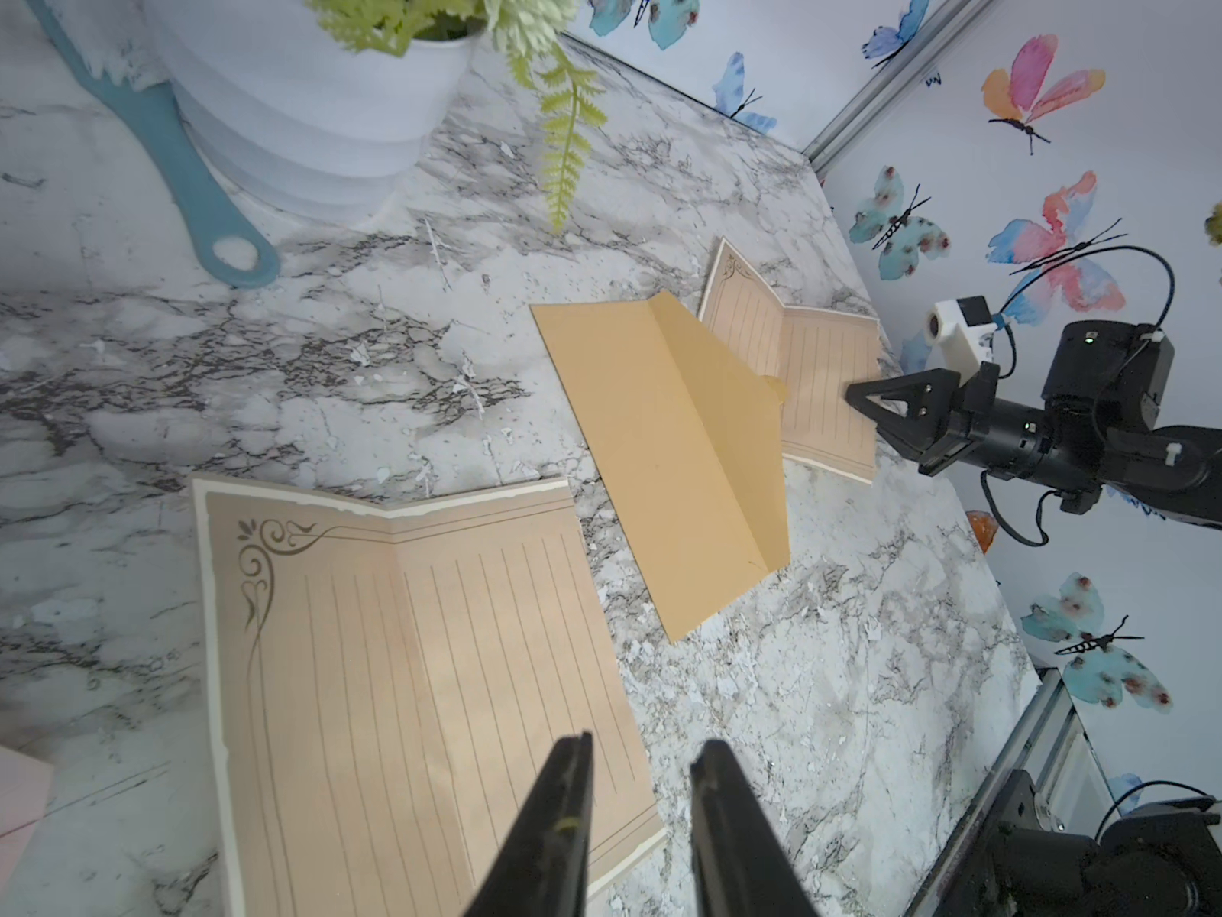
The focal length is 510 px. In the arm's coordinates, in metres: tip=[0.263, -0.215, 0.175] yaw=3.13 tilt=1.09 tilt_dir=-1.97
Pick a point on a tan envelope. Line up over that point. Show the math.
Tan envelope: pixel (673, 459)
Going straight down, the gripper lands at: (406, 765)
Offset right in the image ≈ 0.145 m
Offset up in the image ≈ 0.178 m
Image right, in the arm's axes = (cos(yaw), sin(yaw)) = (cos(3.13), sin(3.13)) = (-1.000, 0.012)
Image up, in the arm's axes = (-sin(yaw), cos(yaw)) = (-0.012, -1.000)
Move = offset right × image right + offset up × image up = 0.145 × (-1.000, 0.012) + 0.178 × (-0.012, -1.000) = (-0.147, -0.176) m
Target = tip + move = (0.263, -0.215) + (-0.147, -0.176) = (0.116, -0.391) m
Length of the move = √((-0.147)² + (-0.176)²) = 0.229 m
Already lined up (within 0.02 m)? 0.229 ≥ 0.02, so no
